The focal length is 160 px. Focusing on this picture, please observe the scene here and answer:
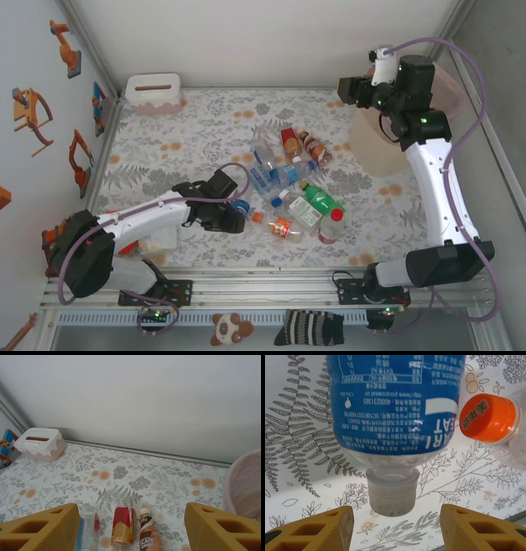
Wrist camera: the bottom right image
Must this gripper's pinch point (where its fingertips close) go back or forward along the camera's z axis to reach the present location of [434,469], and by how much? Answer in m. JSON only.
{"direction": "forward", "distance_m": 0.053}

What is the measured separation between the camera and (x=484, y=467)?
163 millimetres

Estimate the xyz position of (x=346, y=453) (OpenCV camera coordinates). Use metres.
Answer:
(-0.036, 0.001, 0.120)

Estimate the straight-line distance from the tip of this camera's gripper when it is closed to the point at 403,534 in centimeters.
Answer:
8.1

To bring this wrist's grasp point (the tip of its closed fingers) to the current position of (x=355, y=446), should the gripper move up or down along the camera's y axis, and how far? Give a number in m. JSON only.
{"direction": "up", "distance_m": 0.038}

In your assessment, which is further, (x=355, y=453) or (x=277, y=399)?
(x=277, y=399)

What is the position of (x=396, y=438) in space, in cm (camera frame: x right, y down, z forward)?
(0.1, -0.5, 6.1)

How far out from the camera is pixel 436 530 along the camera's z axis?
0.562 ft

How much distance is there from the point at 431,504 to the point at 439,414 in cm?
11.8

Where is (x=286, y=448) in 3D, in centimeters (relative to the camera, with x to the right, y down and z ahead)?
(-7.3, -0.3, 10.8)

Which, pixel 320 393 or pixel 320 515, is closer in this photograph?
pixel 320 515

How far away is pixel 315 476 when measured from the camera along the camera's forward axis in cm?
11.9

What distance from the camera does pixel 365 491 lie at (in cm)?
13.4

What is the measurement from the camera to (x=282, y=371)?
9.5cm

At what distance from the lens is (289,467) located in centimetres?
11.2

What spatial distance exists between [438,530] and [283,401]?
18.0cm

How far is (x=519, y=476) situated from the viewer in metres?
0.181

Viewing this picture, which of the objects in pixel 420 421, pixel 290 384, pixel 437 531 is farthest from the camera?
pixel 437 531

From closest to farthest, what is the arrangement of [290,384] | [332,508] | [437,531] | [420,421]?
[420,421]
[290,384]
[332,508]
[437,531]

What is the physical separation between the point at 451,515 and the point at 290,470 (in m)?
0.109

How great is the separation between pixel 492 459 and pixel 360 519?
0.141 meters

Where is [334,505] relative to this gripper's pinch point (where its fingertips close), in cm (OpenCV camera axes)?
(-5.0, 0.8, 3.7)

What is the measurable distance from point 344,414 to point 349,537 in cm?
6.7

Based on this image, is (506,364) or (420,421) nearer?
(420,421)

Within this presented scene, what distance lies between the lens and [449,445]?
5.65 inches

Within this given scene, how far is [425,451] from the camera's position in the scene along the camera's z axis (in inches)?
2.60

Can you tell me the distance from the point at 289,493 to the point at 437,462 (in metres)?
0.122
